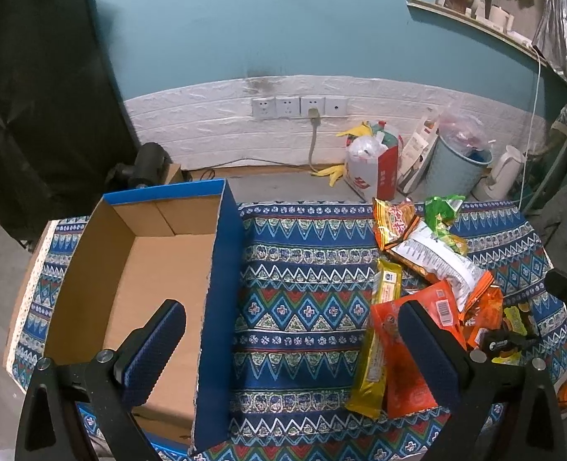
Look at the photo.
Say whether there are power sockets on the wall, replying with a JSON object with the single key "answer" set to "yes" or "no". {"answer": "yes"}
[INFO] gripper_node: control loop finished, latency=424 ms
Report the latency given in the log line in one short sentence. The logged latency is 424 ms.
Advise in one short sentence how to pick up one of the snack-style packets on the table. Grip the packet gently by an edge so that the contents aren't crushed and the wrapper doesn't tear.
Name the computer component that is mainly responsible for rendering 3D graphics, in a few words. The graphics card (GPU)
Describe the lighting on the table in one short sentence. The table is lit well enough to make out the packets and the pattern of the cloth.
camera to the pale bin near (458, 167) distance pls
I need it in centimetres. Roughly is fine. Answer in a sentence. The camera depth at the pale bin near (458, 167) is 73 centimeters.
